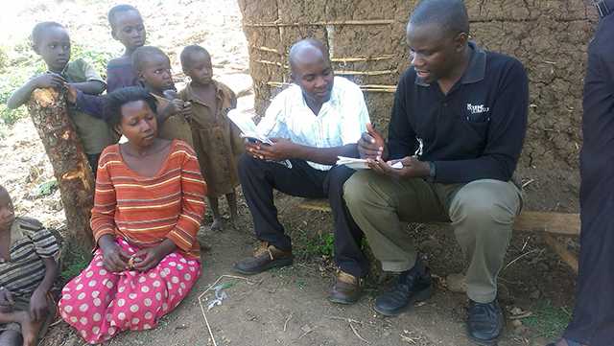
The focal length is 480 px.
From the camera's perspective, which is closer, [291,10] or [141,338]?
[141,338]

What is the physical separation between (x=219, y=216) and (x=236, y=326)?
1.21 meters

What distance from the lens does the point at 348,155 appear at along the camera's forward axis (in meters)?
2.77

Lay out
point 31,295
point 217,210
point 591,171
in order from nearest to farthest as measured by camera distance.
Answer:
1. point 591,171
2. point 31,295
3. point 217,210

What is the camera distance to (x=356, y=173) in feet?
8.47

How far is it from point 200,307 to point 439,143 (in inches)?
66.0

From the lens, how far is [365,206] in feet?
8.20

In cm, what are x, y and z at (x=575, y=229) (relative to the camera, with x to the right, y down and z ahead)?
(140, 30, 251)

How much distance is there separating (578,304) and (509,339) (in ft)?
1.46

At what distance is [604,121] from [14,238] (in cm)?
334

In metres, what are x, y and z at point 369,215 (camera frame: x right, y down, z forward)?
(0.33, 0.22, 2.51)

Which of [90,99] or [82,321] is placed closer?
[82,321]

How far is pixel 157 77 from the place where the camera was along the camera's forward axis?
3.32m

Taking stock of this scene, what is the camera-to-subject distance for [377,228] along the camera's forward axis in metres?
2.54

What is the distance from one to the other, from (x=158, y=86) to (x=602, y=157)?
2.70 meters

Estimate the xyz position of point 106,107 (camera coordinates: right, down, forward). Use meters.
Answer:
(-1.20, -0.39, 2.89)

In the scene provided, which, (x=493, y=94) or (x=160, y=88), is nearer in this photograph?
(x=493, y=94)

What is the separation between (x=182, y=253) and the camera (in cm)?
303

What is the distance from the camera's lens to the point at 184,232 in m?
2.97

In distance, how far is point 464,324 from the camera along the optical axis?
2564 mm

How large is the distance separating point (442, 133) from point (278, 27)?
203 centimetres

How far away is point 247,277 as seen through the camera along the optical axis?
306cm

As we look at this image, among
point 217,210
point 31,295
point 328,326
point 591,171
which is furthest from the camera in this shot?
point 217,210
